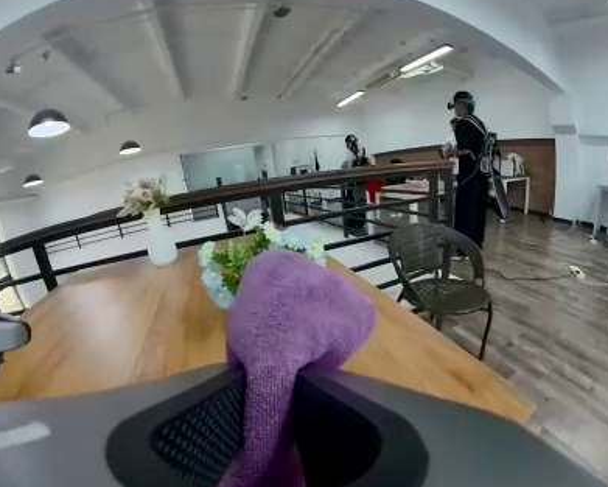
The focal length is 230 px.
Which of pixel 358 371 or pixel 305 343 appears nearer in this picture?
pixel 305 343

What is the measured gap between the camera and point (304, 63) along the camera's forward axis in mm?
4470

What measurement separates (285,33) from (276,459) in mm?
5094

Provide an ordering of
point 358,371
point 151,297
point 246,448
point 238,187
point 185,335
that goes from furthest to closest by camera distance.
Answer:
point 238,187
point 151,297
point 185,335
point 358,371
point 246,448

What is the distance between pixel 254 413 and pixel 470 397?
10.68 inches

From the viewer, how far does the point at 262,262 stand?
12.2cm

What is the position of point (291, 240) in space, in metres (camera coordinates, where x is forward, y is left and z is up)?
(0.327, 0.017, 0.004)

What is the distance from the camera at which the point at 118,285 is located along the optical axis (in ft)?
1.948

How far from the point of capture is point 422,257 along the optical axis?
129.0 centimetres

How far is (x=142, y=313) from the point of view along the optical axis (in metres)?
0.442

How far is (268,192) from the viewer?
3.432 feet

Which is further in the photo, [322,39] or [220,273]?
[322,39]

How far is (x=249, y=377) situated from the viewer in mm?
89

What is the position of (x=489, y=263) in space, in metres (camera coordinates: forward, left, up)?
(2.142, -1.920, -0.193)

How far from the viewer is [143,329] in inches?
15.24

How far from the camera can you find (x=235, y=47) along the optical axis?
3.703 metres

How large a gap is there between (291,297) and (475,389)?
282 millimetres

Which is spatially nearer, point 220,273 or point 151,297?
point 220,273

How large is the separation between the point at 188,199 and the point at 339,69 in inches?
226.70

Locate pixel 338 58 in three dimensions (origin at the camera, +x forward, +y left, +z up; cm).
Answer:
(434.8, -83.2, 396.6)

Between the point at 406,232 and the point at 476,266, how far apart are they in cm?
42.7

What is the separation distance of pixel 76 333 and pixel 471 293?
4.994ft

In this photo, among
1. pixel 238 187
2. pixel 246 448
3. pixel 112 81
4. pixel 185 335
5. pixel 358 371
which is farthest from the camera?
pixel 112 81
